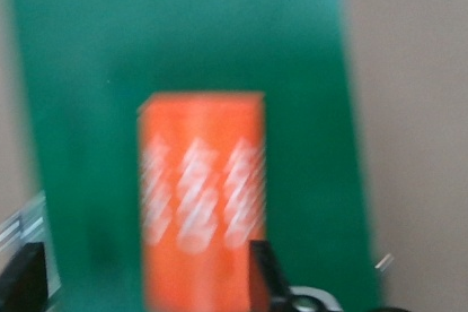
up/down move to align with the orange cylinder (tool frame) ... up by 4.6 centimeters
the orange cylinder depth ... 16.0 centimeters
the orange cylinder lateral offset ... right by 2.0 centimeters
